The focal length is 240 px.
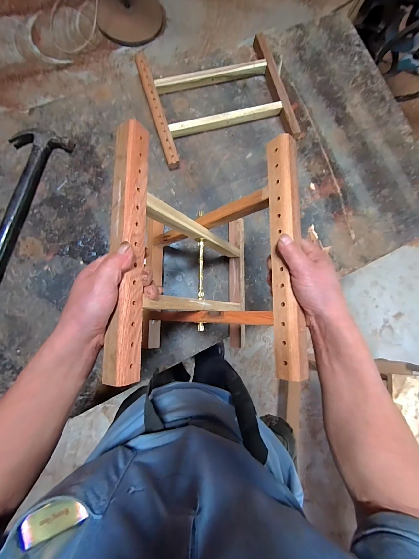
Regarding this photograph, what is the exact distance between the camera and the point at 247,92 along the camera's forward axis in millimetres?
700

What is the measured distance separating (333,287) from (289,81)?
2.412 feet

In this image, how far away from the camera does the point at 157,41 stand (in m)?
1.452

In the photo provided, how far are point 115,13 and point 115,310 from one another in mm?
1958

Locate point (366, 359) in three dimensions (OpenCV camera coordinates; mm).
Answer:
(178, 91, 274)

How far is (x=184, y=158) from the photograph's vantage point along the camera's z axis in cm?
66.1

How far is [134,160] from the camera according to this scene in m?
0.307

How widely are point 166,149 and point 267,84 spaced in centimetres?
37.7

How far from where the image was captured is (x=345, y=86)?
736 millimetres

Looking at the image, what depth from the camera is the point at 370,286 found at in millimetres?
1390

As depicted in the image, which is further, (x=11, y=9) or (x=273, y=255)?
(x=11, y=9)

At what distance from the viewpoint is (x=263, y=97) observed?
0.705 m

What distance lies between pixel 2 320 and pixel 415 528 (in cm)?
76.0

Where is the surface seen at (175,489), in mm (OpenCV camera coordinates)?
(-32, 196, 225)

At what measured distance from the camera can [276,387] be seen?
4.137 feet

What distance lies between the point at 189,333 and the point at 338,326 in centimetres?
38.7

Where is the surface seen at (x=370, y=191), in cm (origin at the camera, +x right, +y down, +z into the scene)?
(47.0, -25.8, 70.3)

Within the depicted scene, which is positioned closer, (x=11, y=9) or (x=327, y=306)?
(x=327, y=306)

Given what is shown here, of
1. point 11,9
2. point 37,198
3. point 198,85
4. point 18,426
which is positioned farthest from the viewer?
point 11,9

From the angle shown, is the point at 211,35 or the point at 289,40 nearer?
the point at 289,40

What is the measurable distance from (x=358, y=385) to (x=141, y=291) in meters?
0.281

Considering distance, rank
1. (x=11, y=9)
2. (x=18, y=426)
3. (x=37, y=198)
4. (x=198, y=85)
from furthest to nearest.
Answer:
(x=11, y=9)
(x=198, y=85)
(x=37, y=198)
(x=18, y=426)

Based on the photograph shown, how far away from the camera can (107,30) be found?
139.1cm
